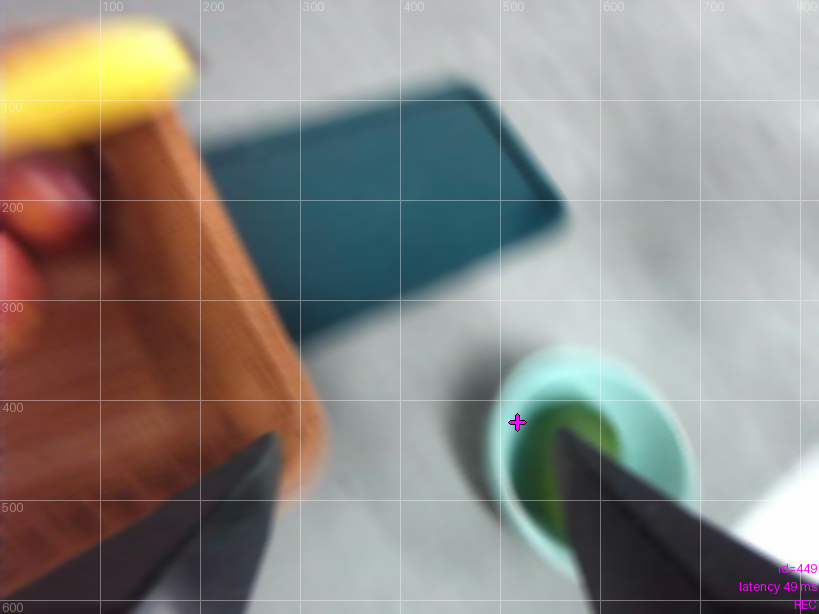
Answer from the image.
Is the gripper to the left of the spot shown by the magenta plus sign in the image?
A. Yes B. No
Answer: A.
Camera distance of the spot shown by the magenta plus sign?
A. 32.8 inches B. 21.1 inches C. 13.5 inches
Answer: C.
